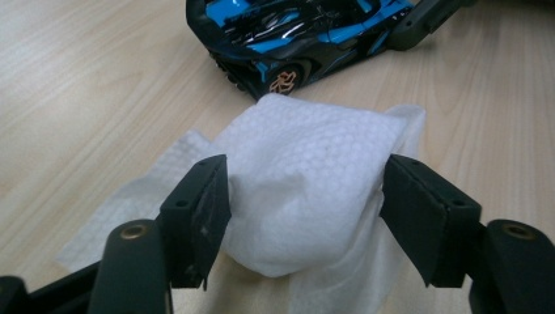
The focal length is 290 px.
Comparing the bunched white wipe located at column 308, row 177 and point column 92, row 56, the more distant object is point column 92, row 56.
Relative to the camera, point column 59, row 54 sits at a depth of seven inches.
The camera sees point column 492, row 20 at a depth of nine inches.
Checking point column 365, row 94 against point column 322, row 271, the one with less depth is point column 322, row 271.
